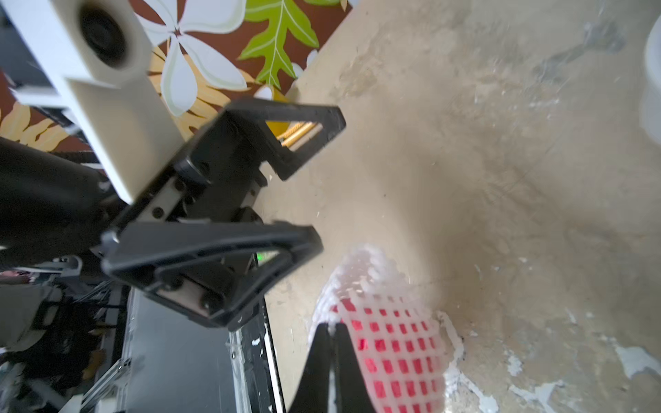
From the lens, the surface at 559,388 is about 0.16 m away.
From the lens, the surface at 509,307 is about 0.18 m away.
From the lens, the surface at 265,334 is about 0.34 m away.
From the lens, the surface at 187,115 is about 0.50 m away.
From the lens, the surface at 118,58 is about 0.10 m away.
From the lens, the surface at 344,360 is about 0.07 m away.
